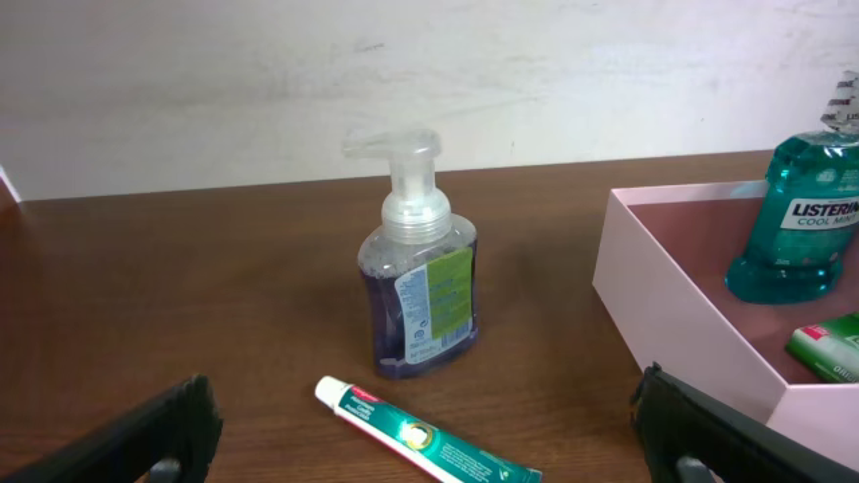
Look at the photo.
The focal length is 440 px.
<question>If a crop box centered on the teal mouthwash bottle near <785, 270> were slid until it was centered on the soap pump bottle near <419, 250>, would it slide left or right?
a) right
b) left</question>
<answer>b)</answer>
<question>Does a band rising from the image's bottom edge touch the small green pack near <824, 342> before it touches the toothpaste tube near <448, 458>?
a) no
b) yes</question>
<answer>a)</answer>
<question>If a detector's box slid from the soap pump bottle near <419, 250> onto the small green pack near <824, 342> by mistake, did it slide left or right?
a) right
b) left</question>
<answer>a)</answer>
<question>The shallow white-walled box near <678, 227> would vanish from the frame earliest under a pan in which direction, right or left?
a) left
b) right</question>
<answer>a)</answer>
